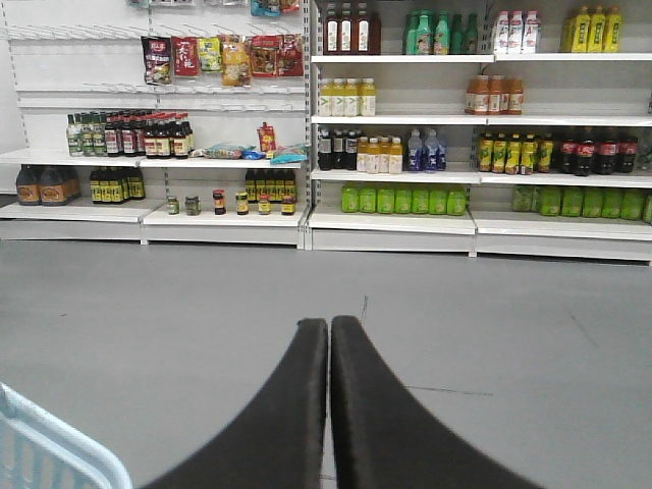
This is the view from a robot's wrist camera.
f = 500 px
Question: camera to the spot at pixel 636,269 distance pls
(in metres) Just the number.
Answer: 2.37

Question: So is the spot at pixel 486,240 further from the camera than 6 m, would you say? (Y/N)
Answer: N

Question: How far off is the spot at pixel 433,283 from whoever took this picture? (in metres) Just the number.
Answer: 2.23

Question: How far back from the lens is the spot at pixel 452,308? (in metres) Just the number.
Answer: 2.02

